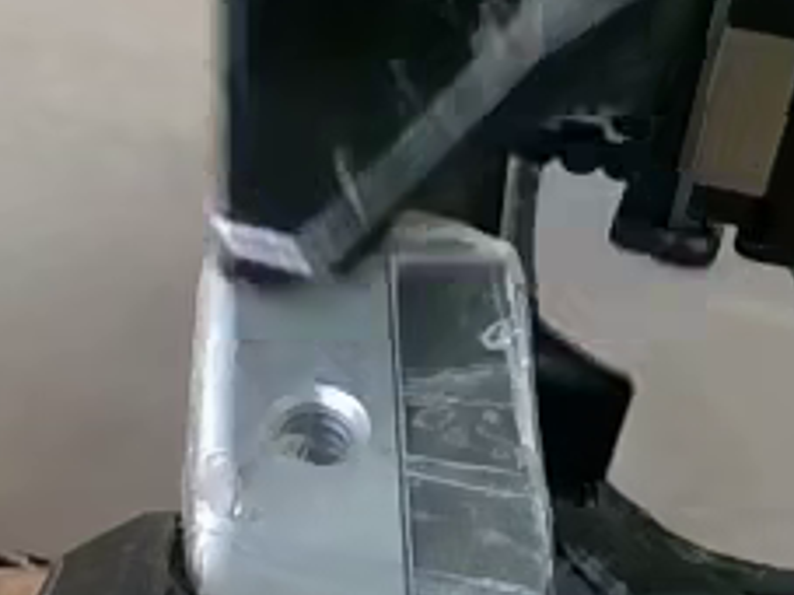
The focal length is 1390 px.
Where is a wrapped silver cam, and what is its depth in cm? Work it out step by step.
Pixel: (362, 558)
Edge pixels: (192, 585), (552, 571)
Apparent size = √((552 − 192)² + (585 − 571)²) = 360 px
True size ≈ 2.1 cm
Distance = focal length × true size / apparent size = 1390 × 2.1 / 360 = 8.1 cm
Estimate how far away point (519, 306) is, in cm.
9.4
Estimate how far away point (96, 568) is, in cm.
8.5
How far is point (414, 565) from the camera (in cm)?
8.1
